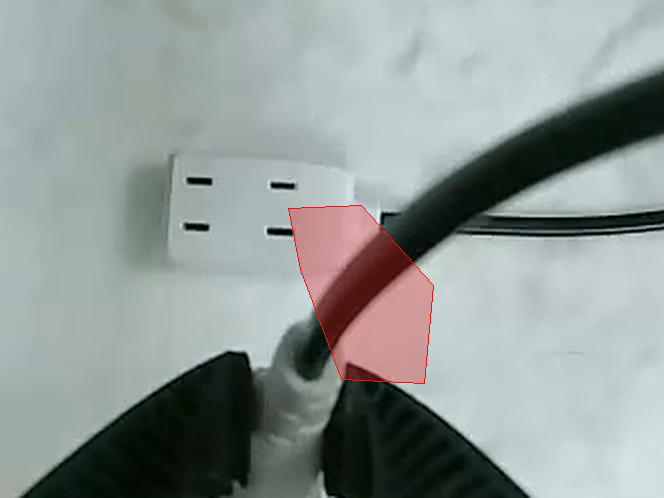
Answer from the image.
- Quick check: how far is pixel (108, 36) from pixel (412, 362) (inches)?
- Looks like 5.1 in.
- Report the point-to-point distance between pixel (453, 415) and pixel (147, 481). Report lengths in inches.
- Around 5.6 in.
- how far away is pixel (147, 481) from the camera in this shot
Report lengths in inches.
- Estimated at 4.2 in.
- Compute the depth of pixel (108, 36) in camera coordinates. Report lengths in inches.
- Somewhere near 10.4 in.
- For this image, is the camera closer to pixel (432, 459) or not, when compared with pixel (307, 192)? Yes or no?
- yes
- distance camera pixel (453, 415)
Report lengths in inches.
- I'd say 9.4 in.
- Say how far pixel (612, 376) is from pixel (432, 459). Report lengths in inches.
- I'd say 5.5 in.
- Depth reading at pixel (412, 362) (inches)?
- That's 9.5 in.
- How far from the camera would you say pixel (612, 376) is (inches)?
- 9.4 in from the camera.
